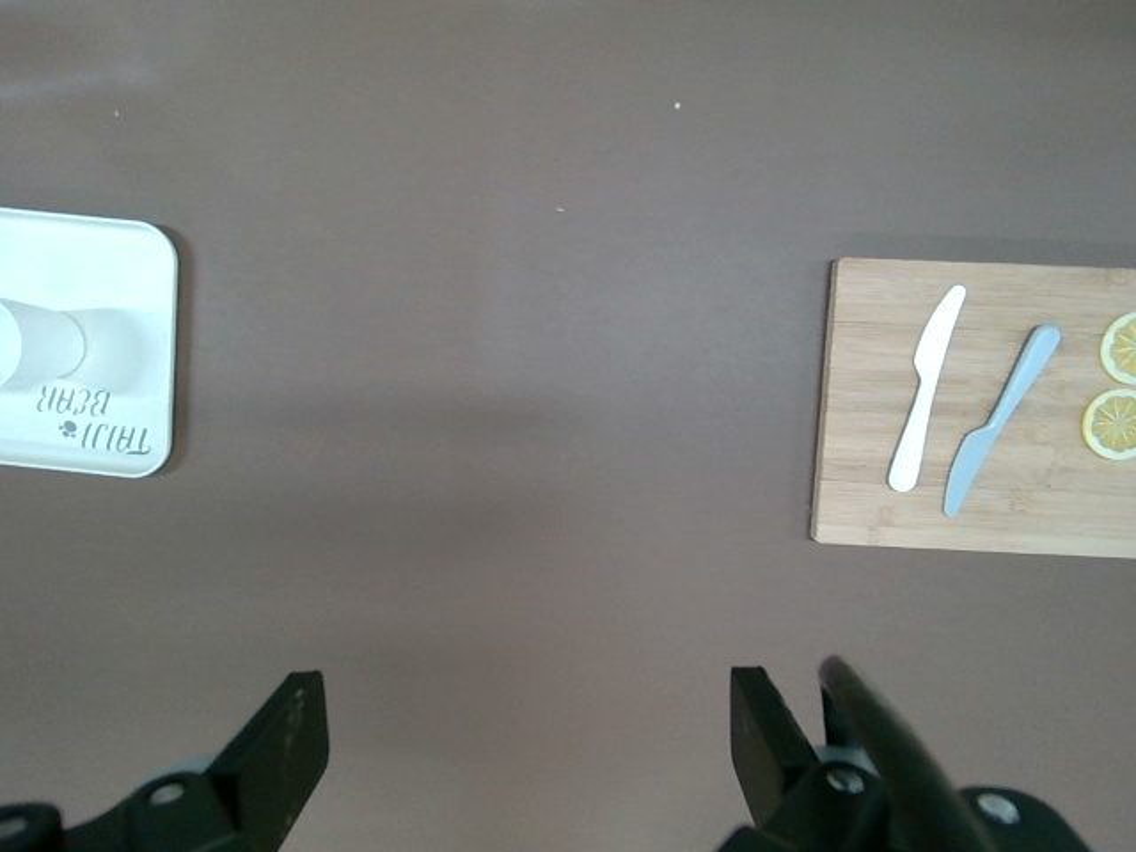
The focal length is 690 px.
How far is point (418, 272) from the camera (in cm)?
58.0
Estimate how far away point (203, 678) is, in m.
0.625
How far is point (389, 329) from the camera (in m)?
0.586
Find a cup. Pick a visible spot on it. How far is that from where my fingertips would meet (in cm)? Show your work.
Where the fingertips would meet: at (527, 679), depth: about 16.4 cm
Cup: at (41, 338), depth: about 54.2 cm
Ahead = object depth - fingertip depth = 54.2 - 16.4 = 37.8 cm
Right of the fingertips: about -41.2 cm
Down from the fingertips: about -13.2 cm
Total distance = sqrt(ahead^2 + right^2 + down^2) = sqrt(37.8^2 + (-41.2)^2 + (-13.2)^2) = 57.5 cm
